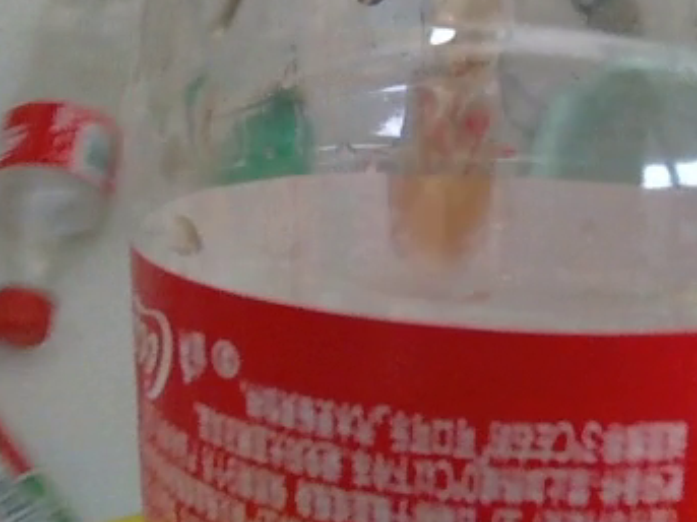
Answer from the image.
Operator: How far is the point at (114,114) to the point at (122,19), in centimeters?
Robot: 8.8
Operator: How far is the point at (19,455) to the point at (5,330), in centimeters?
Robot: 7.0
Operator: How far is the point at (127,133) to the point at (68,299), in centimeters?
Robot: 12.4
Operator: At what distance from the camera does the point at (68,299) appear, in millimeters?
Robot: 455
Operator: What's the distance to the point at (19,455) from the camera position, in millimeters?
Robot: 354
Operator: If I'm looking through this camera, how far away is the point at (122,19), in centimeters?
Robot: 57.5
